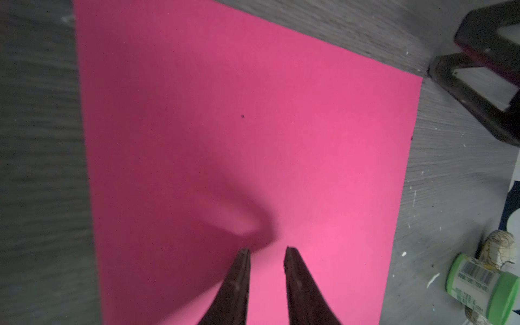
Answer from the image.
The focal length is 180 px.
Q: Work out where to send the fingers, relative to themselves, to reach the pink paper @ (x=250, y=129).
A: left: 0.3 in, then up: 2.4 in, then forward: 0.7 in
